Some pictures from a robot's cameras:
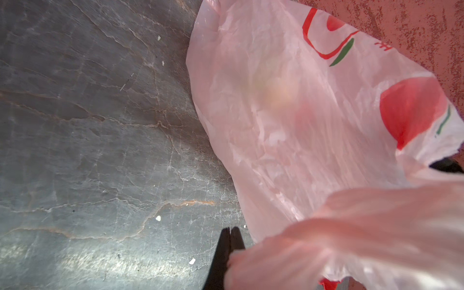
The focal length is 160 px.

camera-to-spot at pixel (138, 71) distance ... 19 centimetres
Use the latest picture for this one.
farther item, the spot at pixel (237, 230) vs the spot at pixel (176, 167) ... the spot at pixel (176, 167)
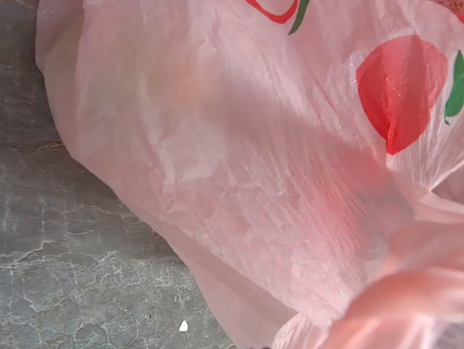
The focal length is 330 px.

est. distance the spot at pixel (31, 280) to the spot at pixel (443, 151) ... 26 centimetres
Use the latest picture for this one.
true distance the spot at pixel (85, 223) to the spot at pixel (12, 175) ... 6 centimetres
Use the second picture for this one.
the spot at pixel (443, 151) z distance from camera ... 16 centimetres
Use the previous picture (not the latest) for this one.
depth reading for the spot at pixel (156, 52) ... 21 centimetres
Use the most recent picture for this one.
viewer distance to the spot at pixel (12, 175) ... 24 centimetres
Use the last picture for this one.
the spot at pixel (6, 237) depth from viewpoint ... 22 centimetres
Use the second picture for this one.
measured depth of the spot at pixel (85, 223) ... 26 centimetres
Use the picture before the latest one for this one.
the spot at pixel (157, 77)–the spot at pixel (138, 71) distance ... 2 centimetres
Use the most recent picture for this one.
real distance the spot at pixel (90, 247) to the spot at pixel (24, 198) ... 5 centimetres
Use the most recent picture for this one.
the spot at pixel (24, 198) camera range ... 24 centimetres
